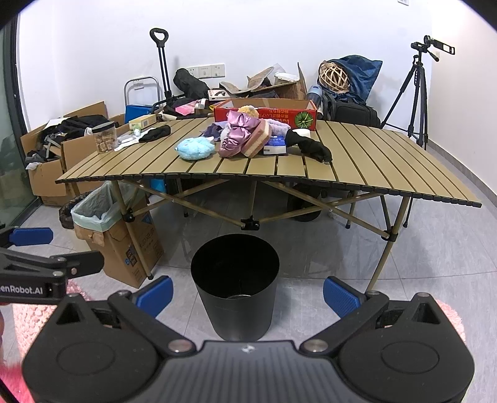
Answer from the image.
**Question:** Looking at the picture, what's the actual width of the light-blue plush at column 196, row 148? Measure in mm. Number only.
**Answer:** 90

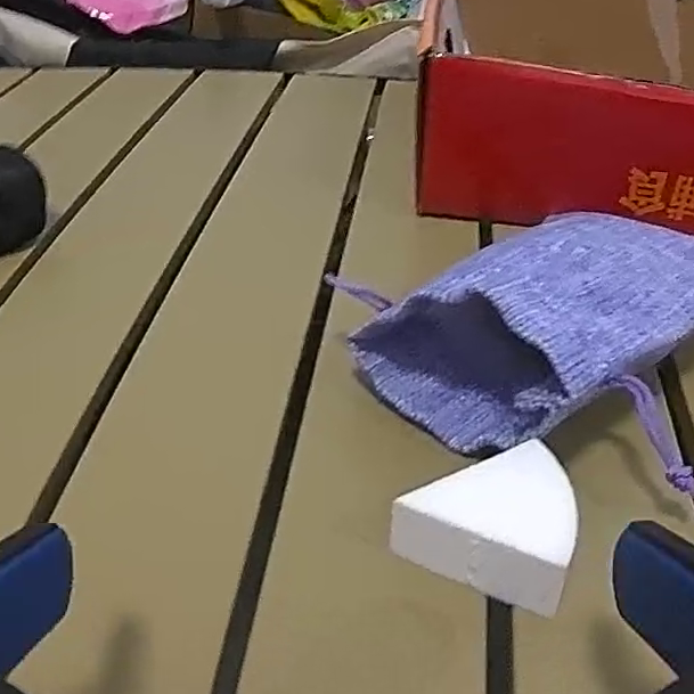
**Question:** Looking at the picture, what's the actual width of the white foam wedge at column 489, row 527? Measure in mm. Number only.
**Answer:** 38

